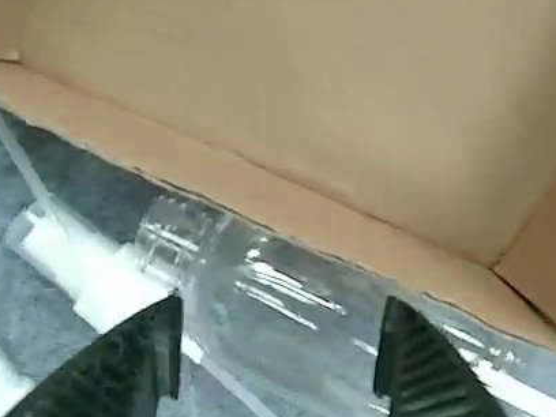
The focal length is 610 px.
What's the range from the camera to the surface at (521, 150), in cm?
The depth is 15.8 centimetres.
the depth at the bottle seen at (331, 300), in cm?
16.9 centimetres or so.
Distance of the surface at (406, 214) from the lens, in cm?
Somewhere near 16.1 centimetres.
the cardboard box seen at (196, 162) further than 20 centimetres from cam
no
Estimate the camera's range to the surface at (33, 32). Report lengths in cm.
It's about 14.8 centimetres away.
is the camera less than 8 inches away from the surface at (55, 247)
yes
